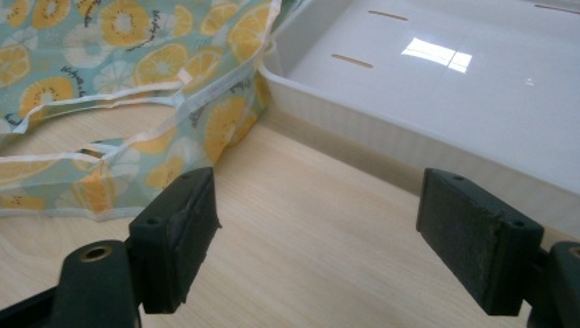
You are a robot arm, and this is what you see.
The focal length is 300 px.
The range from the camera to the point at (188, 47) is 26cm.
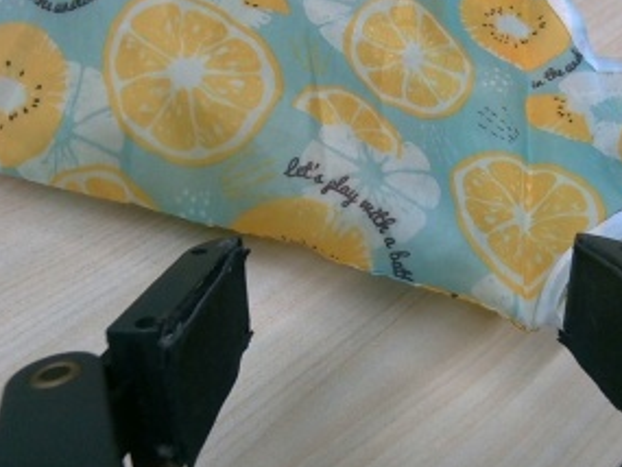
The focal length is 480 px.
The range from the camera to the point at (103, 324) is 15cm.
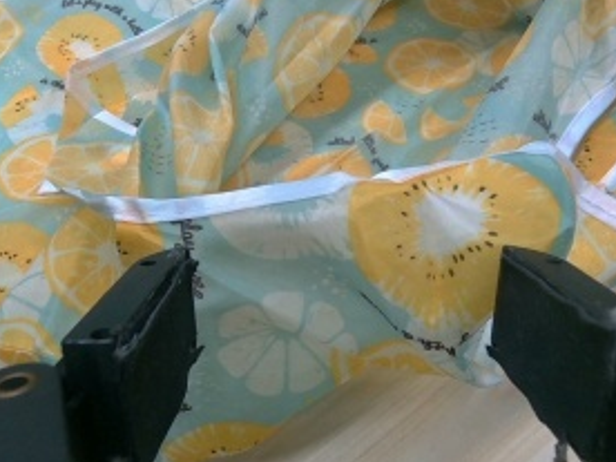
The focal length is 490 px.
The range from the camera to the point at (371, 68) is 26cm.
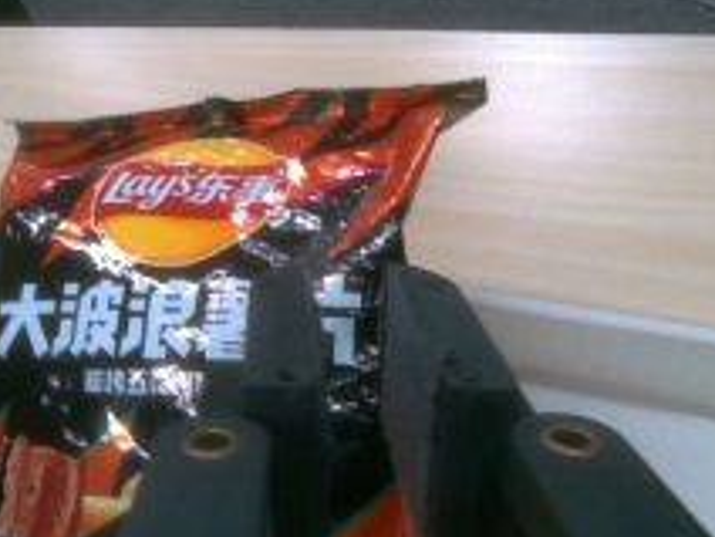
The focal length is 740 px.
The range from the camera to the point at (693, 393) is 25cm.
